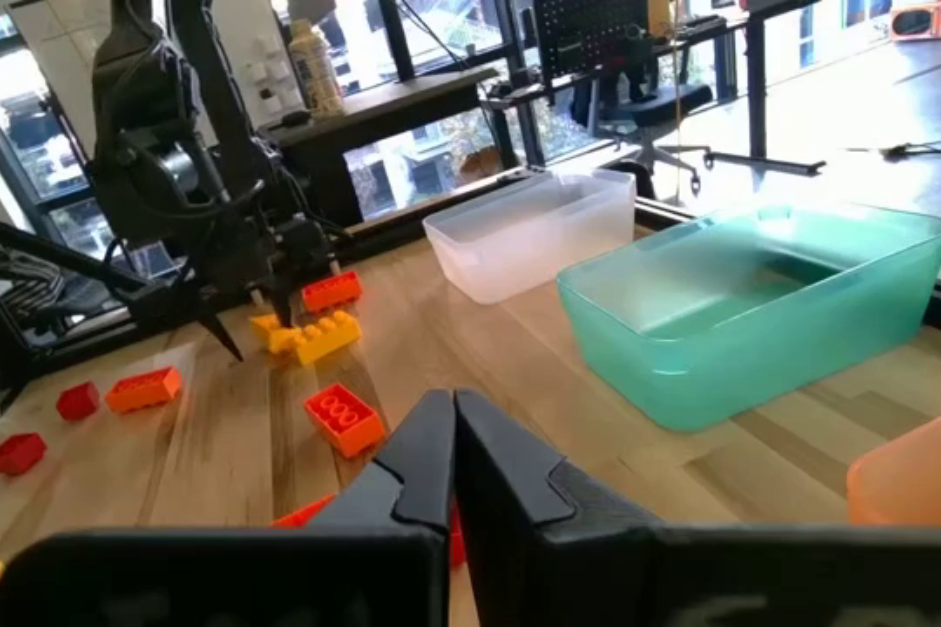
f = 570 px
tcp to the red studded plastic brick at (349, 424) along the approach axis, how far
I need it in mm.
237 mm

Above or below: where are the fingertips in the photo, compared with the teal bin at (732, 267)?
below

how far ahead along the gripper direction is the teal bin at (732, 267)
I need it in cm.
31.4 cm

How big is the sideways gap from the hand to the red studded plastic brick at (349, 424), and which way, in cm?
4.7 cm to the left

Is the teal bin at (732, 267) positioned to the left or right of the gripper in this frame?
right

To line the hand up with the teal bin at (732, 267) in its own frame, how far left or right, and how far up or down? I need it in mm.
238 mm to the right and 60 mm down

